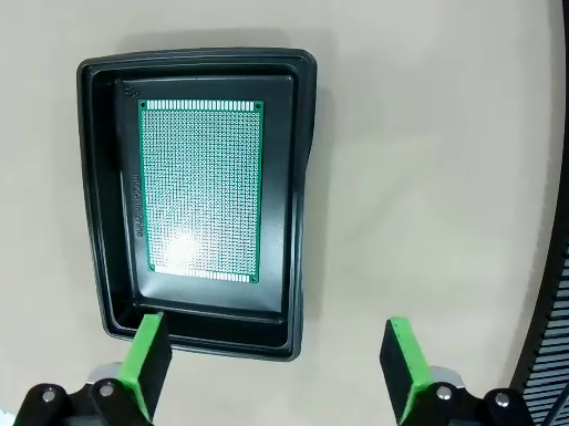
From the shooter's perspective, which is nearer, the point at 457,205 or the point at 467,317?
the point at 457,205

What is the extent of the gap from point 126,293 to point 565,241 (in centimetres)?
30.7

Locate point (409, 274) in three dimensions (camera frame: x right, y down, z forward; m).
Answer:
(0.083, 0.041, 0.252)

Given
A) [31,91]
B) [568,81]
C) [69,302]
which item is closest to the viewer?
[568,81]

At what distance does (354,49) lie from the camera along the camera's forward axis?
21.2cm

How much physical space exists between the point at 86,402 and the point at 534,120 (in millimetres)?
267

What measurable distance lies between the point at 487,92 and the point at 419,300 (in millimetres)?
144

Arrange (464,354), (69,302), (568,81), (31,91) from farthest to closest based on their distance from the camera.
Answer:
(69,302) > (464,354) > (31,91) > (568,81)

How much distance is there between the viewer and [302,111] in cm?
19.9

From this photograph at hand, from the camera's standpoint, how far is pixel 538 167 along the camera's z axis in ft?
0.721

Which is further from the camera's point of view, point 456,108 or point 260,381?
point 260,381

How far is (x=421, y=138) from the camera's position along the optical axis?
0.224 meters

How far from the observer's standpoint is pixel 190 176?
24.5 centimetres

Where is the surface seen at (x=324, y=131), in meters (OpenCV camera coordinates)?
(0.024, -0.048, 0.229)

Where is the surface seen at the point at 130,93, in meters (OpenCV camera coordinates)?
(-0.098, -0.076, 0.231)

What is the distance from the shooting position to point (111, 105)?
0.749 feet

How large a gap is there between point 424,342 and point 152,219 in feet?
0.698

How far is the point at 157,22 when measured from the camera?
21.7 centimetres

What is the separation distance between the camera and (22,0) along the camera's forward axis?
21.6 cm

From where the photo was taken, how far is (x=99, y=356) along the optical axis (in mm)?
308

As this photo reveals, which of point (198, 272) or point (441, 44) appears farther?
point (198, 272)

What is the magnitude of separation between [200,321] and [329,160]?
141 millimetres

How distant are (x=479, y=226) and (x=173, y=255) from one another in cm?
20.7
